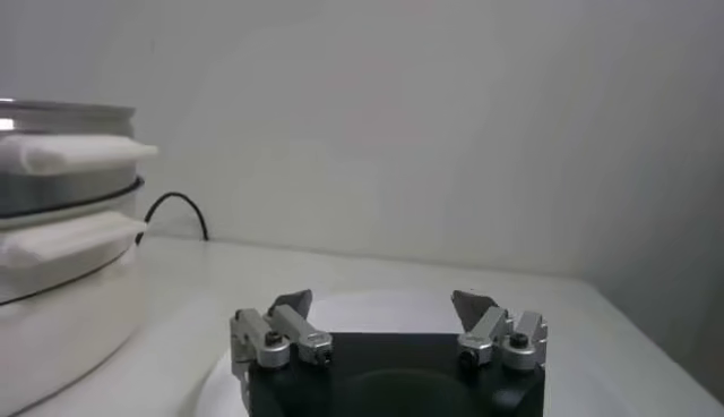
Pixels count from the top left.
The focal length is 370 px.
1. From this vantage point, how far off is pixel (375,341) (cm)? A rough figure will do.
That's 16 centimeters.
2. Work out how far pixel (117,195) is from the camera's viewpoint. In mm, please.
Its depth is about 308 millimeters.
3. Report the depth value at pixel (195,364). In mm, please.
Depth: 335 millimeters.
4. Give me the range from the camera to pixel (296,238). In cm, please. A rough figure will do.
It's roughly 63 centimeters from the lens.
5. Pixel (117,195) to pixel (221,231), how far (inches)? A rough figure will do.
roughly 14 inches
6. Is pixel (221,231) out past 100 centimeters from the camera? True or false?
false
